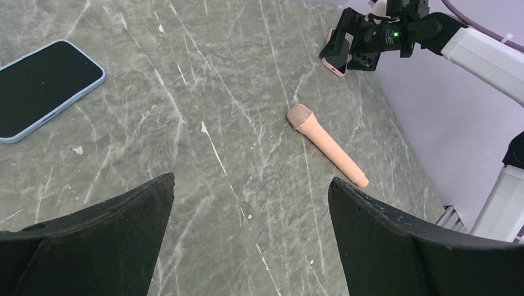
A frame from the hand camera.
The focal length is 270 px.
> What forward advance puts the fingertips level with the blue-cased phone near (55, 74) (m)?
0.211 meters
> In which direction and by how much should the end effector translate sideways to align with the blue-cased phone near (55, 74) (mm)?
265 millimeters to the left
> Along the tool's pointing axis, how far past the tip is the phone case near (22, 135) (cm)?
12.3 centimeters
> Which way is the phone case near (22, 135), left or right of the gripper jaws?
left
